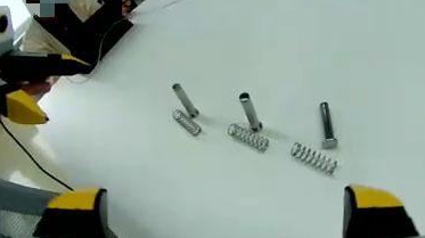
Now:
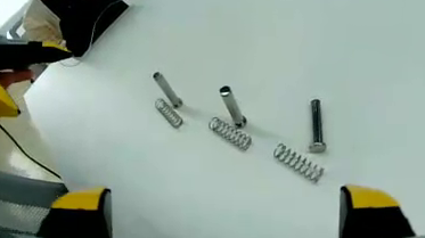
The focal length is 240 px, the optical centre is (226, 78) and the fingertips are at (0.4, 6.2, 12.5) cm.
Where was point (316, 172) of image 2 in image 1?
[330, 165]
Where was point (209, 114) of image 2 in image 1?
[226, 121]
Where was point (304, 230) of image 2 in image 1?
[322, 224]
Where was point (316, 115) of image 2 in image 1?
[325, 116]
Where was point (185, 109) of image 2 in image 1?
[201, 119]
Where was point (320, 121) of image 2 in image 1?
[330, 120]
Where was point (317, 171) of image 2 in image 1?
[331, 164]
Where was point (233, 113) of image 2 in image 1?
[250, 118]
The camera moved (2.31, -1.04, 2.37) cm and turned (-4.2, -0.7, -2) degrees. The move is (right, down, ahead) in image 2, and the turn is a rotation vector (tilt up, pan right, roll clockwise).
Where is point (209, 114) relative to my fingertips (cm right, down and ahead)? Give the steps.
Match in image 1: (226, 121)
Lens distortion: small
Corrected for the turn = (226, 121) rotated by (4.2, 0.7, 2) degrees = (228, 103)
Shift in x = 228 - 209 = 19 px
Pixels from centre = 228 - 226 = 2 px
Depth = (focal length · move right - pixels from centre · move ahead) / shift = (240 · 2.31 - 2 · 2.37) / 19 = (554.4 - 4.74) / 19 = 549.66 / 19 = 28.9 cm
Right of the camera = (x - centre x) · depth / focal length = (209 - 226) · 28.9 / 240 = -2.0 cm
Down from the camera = (y - centre y) · depth / focal length = (114 - 78) · 28.9 / 240 = 4.3 cm
Offset = (right, down, depth) - fingertips = (-2.0, 4.3, 28.9) - (0.4, 6.2, 12.5) = (-2.4, -1.9, 16.4) cm
Would the fingertips close on that exact spot? no
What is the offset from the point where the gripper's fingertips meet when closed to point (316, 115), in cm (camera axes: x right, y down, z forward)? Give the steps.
Match in image 1: (325, 116)
Lens distortion: small
Corrected for the turn = (325, 116) rotated by (4.2, 0.7, 2) degrees = (326, 102)
Shift in y = 102 - 115 = -13 px
Pixels from centre = 102 - 78 = 24 px
Depth = (focal length · move down - pixels from centre · move ahead) / shift = (240 · (-1.04) - 24 · 2.37) / (-13) = (-249.6 - 56.88) / (-13) = -306.48 / (-13) = 23.6 cm
Right of the camera ≈ 9.4 cm
Down from the camera ≈ 3.9 cm
Offset = (right, down, depth) - fingertips = (9.4, 3.9, 23.6) - (0.4, 6.2, 12.5) = (9.0, -2.3, 11.1) cm
Would the fingertips close on that exact spot? no
